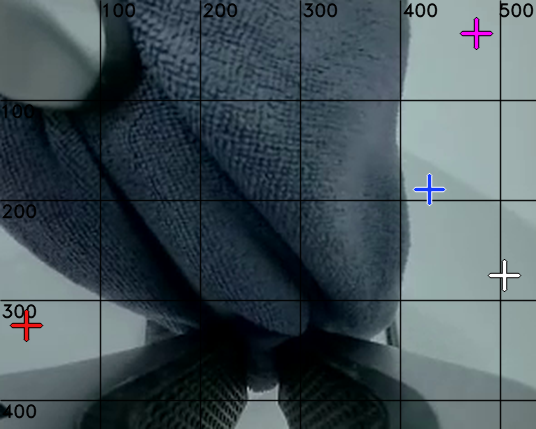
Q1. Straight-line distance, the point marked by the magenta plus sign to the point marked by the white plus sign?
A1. Going straight from the point marked by the magenta plus sign to the point marked by the white plus sign covers 41.6 centimeters.

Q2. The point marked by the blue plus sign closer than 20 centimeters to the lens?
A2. No.

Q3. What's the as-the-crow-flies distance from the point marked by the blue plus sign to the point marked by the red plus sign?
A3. The estimated distance from the point marked by the red plus sign to the point marked by the blue plus sign is 74.0 centimeters.

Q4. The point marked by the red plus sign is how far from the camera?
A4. Measured from the camera, the point marked by the red plus sign is 32.0 centimeters away.

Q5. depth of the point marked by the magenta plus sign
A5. From the viewpoint of this photo, the point marked by the magenta plus sign is 36.2 centimeters away.

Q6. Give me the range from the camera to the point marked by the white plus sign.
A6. The point marked by the white plus sign lies at roughly 32.6 centimeters from the camera.

